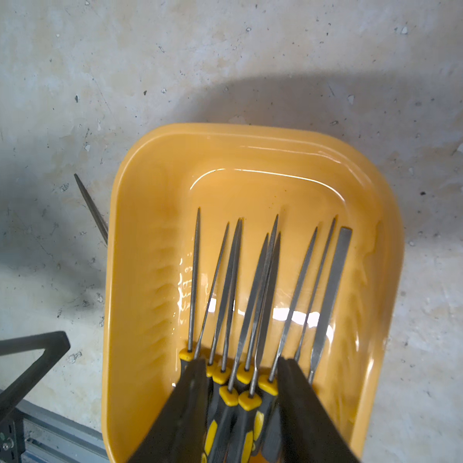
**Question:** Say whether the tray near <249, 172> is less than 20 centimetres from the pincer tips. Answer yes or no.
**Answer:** yes

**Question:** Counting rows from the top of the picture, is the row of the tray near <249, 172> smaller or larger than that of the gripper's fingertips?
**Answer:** smaller

